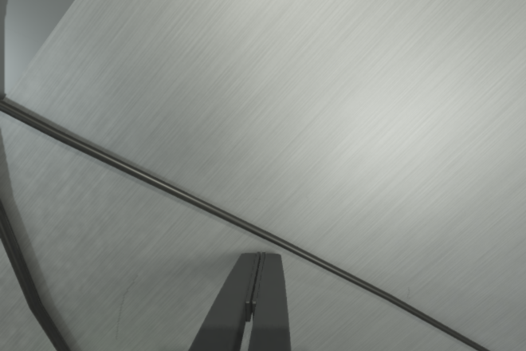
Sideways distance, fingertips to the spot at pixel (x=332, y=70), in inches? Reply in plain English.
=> It comes to 1 in right.
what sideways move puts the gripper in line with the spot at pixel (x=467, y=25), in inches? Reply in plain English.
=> Close to 3 in right.
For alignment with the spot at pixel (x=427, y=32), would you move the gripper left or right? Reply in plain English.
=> Should be right.
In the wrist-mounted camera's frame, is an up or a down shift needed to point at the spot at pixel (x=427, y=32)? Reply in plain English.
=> Shift up, then it points at the spot at pixel (x=427, y=32).
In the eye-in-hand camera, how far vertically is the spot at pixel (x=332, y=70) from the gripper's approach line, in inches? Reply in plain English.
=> Target offset 3 in up.
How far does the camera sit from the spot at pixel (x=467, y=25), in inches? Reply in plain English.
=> It's 3 in away.
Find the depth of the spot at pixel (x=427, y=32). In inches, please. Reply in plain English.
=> It's about 3 in away.
